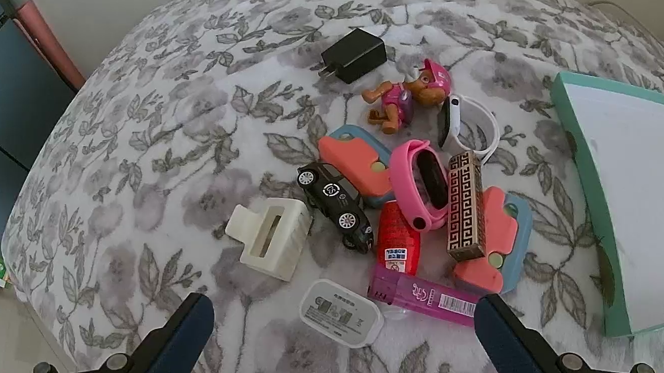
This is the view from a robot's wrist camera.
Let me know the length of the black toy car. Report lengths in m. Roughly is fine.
0.07 meters.

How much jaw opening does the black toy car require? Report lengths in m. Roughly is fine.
0.03 meters.

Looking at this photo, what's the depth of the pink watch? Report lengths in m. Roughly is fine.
0.18 meters.

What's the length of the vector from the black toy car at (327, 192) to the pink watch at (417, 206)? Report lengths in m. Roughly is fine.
0.06 meters.

